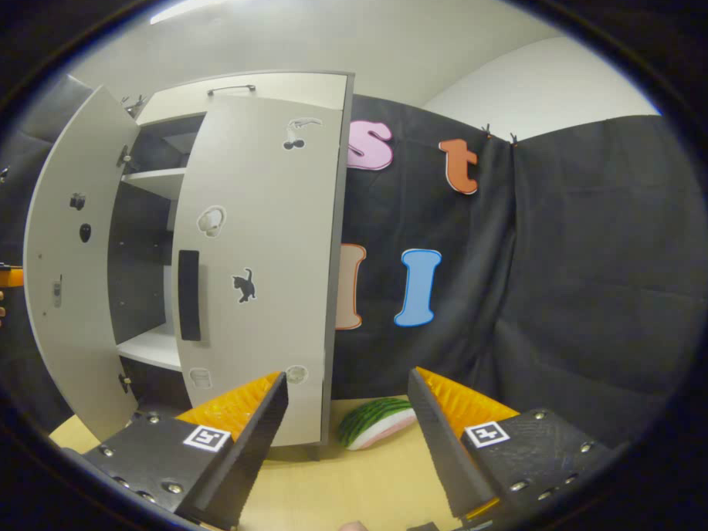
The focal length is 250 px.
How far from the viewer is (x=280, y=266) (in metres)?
0.399

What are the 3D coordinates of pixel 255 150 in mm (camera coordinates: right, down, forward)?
(-172, -234, 372)

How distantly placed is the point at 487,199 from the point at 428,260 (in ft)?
1.332

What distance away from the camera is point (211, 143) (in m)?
0.338

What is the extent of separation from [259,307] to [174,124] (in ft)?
1.758

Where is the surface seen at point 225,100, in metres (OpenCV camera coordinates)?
(-0.250, -0.375, 0.332)

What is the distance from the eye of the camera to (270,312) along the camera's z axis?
0.398 meters

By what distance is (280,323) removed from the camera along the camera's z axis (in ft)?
1.326

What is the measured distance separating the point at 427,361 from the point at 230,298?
0.822 m

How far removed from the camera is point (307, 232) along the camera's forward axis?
0.406 metres

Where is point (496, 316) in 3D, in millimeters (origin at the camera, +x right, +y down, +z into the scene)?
(624, 248, 927)

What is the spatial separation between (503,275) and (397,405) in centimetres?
71.5

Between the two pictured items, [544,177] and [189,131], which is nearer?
[189,131]

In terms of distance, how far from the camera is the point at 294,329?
1.349 feet

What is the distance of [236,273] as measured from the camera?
0.379 metres

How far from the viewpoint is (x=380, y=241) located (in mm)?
809

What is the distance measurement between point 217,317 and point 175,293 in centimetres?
8.9

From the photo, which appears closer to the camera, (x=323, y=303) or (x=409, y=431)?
(x=323, y=303)

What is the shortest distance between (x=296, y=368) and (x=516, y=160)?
125.5cm

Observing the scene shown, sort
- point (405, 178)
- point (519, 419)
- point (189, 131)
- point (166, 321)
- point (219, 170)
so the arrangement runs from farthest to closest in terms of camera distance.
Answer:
point (405, 178), point (166, 321), point (189, 131), point (219, 170), point (519, 419)

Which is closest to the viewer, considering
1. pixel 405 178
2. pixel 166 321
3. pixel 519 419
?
pixel 519 419

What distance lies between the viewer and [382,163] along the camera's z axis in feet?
2.569

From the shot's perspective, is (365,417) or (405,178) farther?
(405,178)
